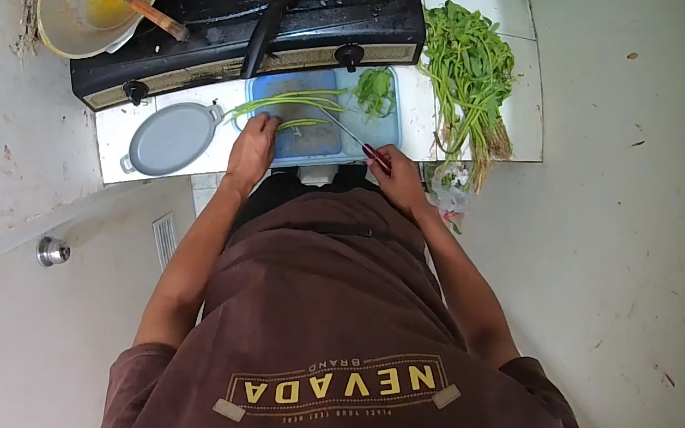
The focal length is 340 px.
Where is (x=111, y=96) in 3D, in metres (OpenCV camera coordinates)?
(-0.466, -0.251, 0.542)

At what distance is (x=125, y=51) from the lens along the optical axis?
1.562 ft

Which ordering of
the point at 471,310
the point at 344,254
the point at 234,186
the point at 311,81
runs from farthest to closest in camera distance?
the point at 311,81, the point at 234,186, the point at 471,310, the point at 344,254

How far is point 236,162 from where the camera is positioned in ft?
1.807

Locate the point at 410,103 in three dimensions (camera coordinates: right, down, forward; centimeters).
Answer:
(15.1, -23.4, 68.0)

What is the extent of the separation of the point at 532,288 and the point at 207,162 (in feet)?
3.234

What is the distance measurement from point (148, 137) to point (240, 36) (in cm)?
31.1

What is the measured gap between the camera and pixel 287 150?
0.658 meters

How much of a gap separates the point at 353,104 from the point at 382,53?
13.0cm

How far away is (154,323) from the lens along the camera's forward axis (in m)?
0.325

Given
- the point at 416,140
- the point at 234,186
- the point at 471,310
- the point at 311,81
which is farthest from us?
the point at 416,140

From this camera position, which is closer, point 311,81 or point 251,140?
point 251,140

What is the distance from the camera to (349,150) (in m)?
0.686

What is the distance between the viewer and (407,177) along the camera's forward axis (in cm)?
59.3

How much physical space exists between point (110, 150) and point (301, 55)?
0.495m

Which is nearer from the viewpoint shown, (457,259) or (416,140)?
(457,259)

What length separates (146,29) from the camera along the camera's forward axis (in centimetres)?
46.6

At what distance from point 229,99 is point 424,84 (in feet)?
1.364

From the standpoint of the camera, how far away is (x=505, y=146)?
683 millimetres

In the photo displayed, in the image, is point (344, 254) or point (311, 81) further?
point (311, 81)

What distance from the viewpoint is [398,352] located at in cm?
24.8

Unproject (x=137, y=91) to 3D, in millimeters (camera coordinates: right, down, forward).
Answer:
(-389, -244, 532)

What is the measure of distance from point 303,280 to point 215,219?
213mm
